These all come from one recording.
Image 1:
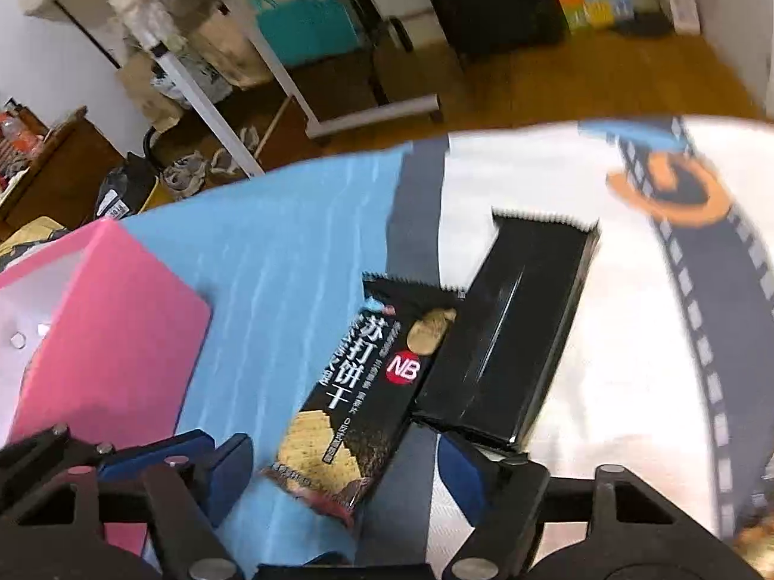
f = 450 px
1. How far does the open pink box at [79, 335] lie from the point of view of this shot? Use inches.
8.3
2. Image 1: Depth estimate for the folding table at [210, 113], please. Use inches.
29.5
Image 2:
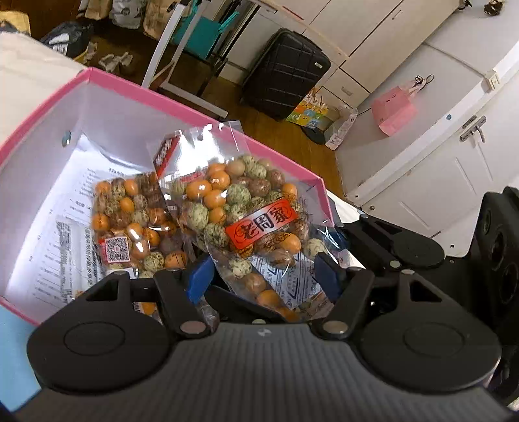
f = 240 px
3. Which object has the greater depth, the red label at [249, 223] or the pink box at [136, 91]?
pink box
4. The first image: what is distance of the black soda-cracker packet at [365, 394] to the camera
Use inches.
8.0
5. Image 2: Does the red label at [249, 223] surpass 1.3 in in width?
no
